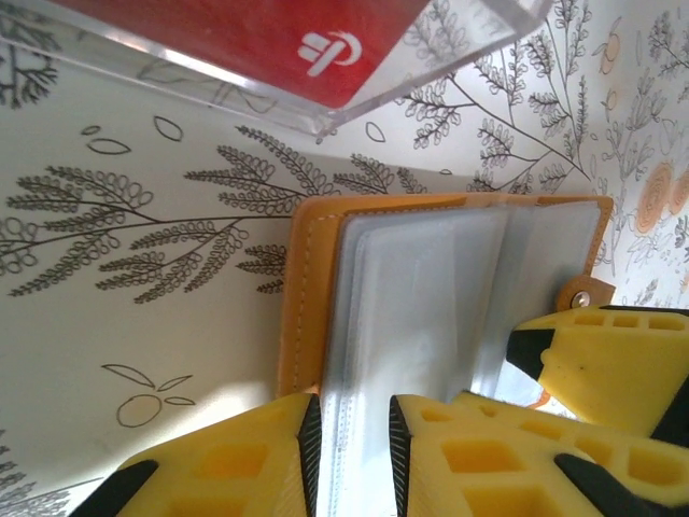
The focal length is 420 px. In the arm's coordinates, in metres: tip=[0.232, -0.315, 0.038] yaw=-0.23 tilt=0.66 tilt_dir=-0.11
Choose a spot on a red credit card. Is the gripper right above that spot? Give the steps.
Red credit card: at (317, 49)
Going straight down, the gripper lands at: (325, 385)
Gap right in the image ≈ -0.003 m
Gap up in the image ≈ 0.073 m
Image right, in the arm's axes = (cos(yaw), sin(yaw)) = (cos(-0.23), sin(-0.23)) = (0.974, -0.228)
Image up, in the arm's axes = (-sin(yaw), cos(yaw)) = (0.228, 0.974)
Move = gap right × image right + gap up × image up = -0.003 × (0.974, -0.228) + 0.073 × (0.228, 0.974) = (0.014, 0.072) m
Goal = tip + move = (0.232, -0.315) + (0.014, 0.072) = (0.246, -0.243) m
Distance to move = √(0.014² + 0.072²) = 0.073 m
Lined up (within 0.02 m)? 0.073 ≥ 0.02, so no
